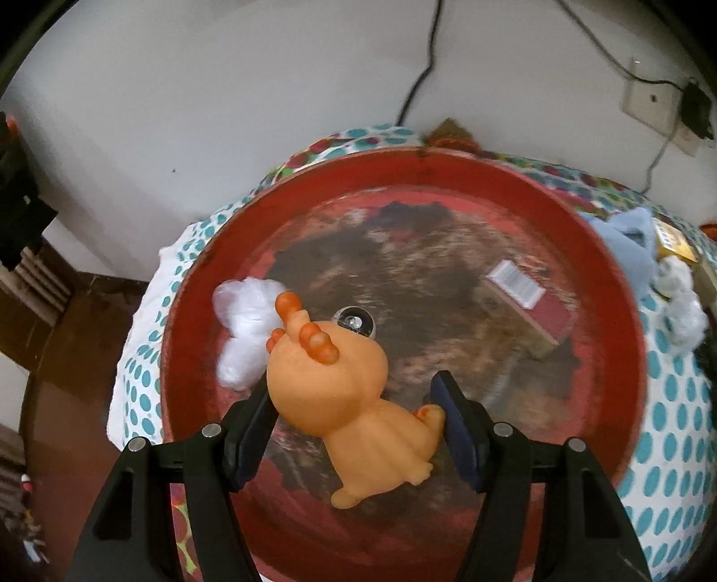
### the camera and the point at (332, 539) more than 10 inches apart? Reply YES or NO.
NO

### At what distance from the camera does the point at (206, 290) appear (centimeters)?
19.0 centimeters

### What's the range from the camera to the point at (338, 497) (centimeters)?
8.4 centimeters

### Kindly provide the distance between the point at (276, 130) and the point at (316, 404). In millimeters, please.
388 millimeters

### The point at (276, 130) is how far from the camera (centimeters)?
32.9 centimeters

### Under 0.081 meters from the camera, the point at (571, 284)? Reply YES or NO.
NO

